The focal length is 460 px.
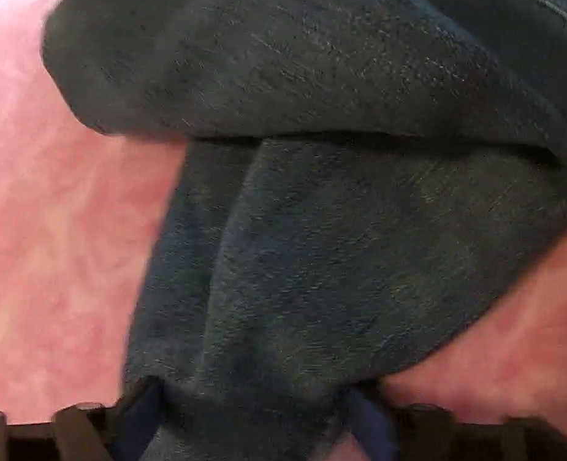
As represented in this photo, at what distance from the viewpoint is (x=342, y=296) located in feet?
0.405

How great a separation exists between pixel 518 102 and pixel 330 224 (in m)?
0.064

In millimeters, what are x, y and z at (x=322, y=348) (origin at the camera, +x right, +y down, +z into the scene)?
(11, 32, 121)

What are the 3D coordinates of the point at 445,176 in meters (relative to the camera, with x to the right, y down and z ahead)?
(0.045, -0.016, 0.123)

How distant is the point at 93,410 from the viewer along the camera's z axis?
0.094m

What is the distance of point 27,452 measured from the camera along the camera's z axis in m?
0.077

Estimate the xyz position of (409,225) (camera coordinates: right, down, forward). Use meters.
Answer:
(0.035, -0.002, 0.124)

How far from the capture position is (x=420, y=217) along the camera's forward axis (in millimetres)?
123

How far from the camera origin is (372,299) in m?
0.122

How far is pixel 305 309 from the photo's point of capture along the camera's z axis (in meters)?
0.124

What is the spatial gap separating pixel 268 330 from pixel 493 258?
0.216ft

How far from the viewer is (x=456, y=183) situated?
0.400ft

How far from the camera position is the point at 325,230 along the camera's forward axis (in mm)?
128

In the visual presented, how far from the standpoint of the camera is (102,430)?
0.089 m
